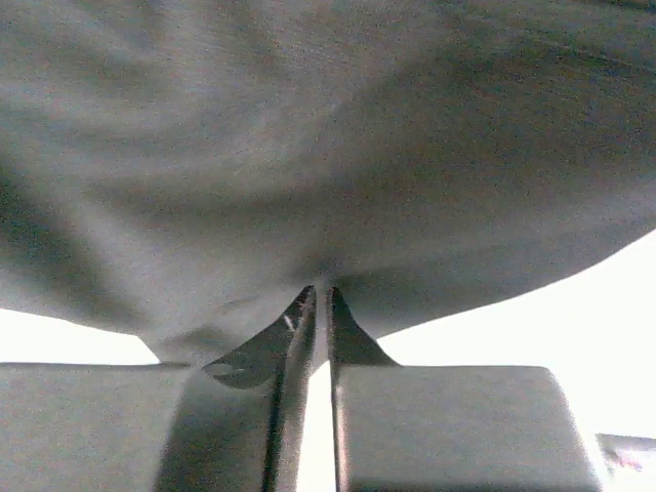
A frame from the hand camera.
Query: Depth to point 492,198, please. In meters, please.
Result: 0.11 meters
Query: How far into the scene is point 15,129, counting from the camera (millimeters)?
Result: 113 millimeters
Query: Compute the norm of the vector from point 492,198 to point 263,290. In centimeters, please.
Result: 8 centimeters
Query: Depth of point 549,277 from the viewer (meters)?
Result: 0.14 meters
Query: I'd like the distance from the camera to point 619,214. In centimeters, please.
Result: 11 centimeters
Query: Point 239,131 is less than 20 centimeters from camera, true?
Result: yes
